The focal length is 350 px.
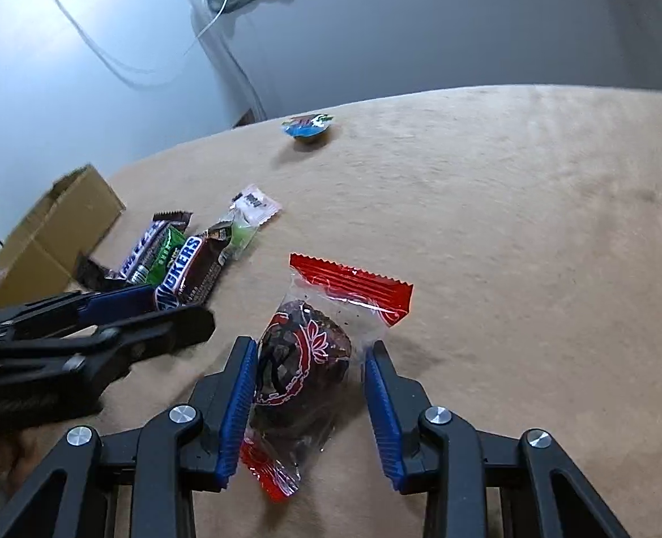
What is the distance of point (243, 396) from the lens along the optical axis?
0.298ft

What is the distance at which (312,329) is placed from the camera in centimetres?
11.8

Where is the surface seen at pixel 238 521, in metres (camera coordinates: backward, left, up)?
(-0.101, 0.032, -0.095)

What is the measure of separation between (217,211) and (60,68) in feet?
1.464

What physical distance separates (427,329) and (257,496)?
9.1cm

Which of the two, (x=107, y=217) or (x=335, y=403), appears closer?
(x=335, y=403)

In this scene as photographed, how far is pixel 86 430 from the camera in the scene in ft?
0.203

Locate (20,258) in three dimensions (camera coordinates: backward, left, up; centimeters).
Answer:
(-21.8, 27.5, 0.7)

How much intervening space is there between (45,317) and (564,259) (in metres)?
0.256

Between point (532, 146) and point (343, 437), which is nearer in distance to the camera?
point (343, 437)

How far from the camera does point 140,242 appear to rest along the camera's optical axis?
0.729 feet

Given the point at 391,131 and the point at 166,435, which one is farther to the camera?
the point at 391,131

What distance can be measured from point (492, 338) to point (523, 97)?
19.6cm

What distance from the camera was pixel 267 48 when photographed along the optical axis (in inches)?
25.60

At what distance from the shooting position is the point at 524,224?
0.146 metres

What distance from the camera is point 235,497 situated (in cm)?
10.9

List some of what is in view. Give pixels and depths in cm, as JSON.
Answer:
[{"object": "cardboard box", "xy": [59, 234], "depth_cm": 25.7}]

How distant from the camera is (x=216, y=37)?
636mm
